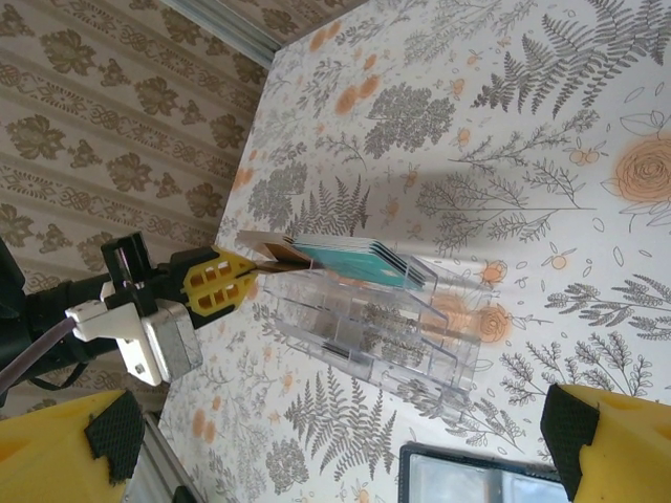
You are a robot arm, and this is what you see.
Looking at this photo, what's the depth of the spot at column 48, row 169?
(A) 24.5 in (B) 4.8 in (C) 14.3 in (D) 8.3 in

A

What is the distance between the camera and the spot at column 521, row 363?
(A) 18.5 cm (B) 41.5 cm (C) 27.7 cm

C

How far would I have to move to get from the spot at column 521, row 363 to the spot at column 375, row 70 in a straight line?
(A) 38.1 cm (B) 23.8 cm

A

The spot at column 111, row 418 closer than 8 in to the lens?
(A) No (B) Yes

B

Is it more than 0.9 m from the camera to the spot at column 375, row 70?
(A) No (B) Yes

A

